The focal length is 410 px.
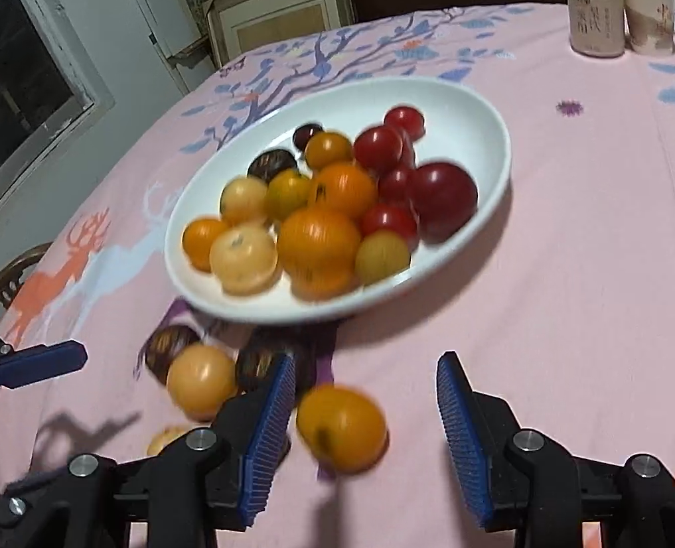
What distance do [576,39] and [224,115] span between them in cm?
45.0

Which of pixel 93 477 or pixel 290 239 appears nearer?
pixel 93 477

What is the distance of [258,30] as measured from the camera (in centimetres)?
133.1

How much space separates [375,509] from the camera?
158mm

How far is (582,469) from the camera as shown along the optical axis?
69mm

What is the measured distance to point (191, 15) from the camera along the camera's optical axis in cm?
138.5

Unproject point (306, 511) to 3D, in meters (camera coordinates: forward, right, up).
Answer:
(0.167, -0.016, -0.110)

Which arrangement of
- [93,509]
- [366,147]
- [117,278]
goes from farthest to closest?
[117,278], [366,147], [93,509]

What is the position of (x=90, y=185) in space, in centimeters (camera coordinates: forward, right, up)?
(123.5, -88.1, 30.2)

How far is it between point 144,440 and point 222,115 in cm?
43.1

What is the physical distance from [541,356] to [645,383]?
2.14 inches

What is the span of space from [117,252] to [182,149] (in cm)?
17.4

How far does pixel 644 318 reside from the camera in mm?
160

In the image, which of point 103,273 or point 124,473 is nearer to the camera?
point 124,473

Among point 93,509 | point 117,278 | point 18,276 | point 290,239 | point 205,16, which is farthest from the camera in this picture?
point 205,16

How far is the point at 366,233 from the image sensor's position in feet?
0.730

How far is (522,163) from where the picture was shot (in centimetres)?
26.2

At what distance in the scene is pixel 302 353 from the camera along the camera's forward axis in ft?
0.681

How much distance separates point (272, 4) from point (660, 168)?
1.453 meters

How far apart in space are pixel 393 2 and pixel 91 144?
1.149m

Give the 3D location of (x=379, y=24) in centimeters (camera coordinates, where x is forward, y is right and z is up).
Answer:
(55.5, 6.0, 39.2)

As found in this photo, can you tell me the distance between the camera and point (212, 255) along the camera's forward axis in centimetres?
25.0

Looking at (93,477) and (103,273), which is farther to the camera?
(103,273)
